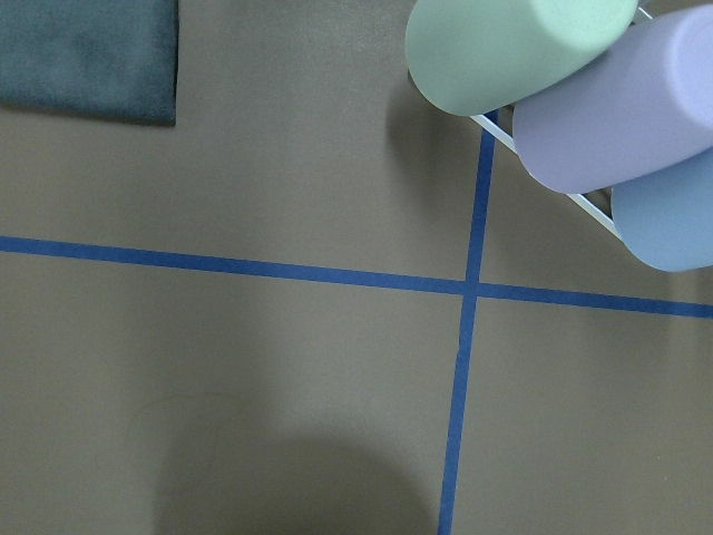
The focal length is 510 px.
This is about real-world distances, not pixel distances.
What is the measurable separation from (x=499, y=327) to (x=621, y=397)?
4.11 inches

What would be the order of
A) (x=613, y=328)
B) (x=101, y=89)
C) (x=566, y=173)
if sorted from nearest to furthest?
(x=566, y=173) → (x=101, y=89) → (x=613, y=328)

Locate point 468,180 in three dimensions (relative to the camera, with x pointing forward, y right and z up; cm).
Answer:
(36.0, 7.7, 6.0)

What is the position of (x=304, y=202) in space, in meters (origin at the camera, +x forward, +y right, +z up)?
(0.353, -0.036, 0.044)

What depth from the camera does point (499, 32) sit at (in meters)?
0.216

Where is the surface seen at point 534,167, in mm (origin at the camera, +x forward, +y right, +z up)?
(294, 101, 56)

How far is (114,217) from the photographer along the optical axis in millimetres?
346

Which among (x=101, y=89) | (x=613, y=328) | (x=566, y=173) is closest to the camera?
(x=566, y=173)

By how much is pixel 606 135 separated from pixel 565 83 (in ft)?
0.112

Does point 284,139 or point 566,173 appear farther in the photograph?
point 284,139

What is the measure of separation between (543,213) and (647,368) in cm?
13.7

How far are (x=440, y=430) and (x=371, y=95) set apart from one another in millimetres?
239

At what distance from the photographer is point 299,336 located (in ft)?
1.169

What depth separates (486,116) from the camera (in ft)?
1.155

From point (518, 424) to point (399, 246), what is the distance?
6.04 inches

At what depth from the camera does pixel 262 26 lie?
34.7 cm

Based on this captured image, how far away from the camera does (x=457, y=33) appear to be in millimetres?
237

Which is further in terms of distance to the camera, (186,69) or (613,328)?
(613,328)

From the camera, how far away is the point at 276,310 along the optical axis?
1.164 ft

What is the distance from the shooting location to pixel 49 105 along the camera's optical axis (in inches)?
13.12

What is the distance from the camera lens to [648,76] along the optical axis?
21.0 cm

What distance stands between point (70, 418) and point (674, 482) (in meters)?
0.433
